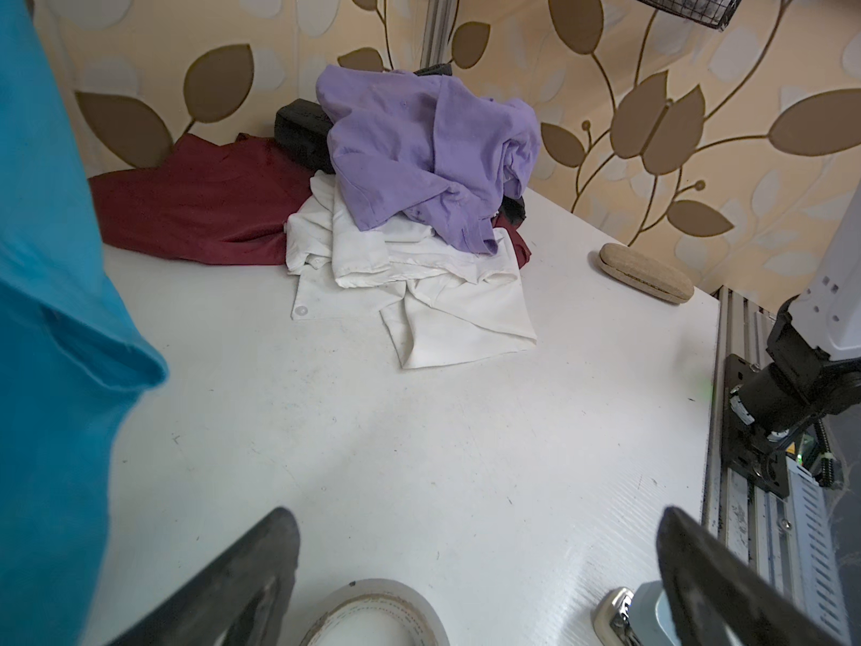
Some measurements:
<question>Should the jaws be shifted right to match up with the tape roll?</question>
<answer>no</answer>
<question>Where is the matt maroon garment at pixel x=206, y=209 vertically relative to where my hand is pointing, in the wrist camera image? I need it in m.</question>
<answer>up by 0.013 m</answer>
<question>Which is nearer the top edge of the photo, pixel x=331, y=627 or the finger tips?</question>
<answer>the finger tips</answer>
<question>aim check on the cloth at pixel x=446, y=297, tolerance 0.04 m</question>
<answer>no</answer>
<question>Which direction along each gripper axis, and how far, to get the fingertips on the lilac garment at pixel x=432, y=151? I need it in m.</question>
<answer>left by 0.054 m, then up by 0.061 m, then forward by 0.442 m</answer>
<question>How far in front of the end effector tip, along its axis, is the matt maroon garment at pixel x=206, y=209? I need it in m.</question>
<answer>0.341 m</answer>
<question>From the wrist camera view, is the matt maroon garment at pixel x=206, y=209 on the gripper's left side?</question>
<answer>yes</answer>
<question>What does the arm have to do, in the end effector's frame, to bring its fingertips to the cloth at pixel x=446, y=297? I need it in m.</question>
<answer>left by 0.034 m, then down by 0.077 m, then forward by 0.324 m</answer>
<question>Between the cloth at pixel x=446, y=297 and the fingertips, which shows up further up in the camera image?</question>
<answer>the cloth at pixel x=446, y=297</answer>
